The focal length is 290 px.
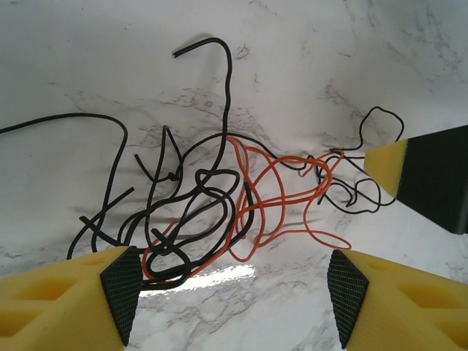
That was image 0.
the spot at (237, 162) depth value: 19.6 cm
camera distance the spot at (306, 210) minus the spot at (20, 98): 9.3 cm
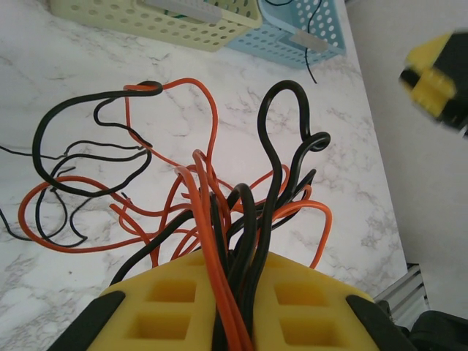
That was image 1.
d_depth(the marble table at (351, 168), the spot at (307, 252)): 13.8 cm
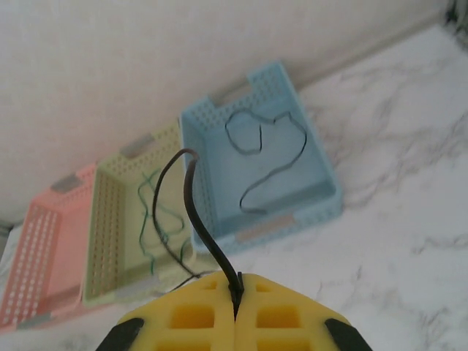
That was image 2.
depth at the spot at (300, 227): 40.7 cm
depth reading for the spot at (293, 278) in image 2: 39.9 cm
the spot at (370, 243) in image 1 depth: 55.3 cm
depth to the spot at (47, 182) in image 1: 22.5 cm
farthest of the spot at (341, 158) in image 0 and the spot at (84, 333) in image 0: the spot at (341, 158) in image 0
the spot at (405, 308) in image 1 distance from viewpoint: 59.2 cm
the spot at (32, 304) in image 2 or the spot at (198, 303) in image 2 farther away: the spot at (32, 304) in image 2
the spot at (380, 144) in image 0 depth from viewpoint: 27.2 cm
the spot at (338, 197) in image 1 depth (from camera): 51.2 cm
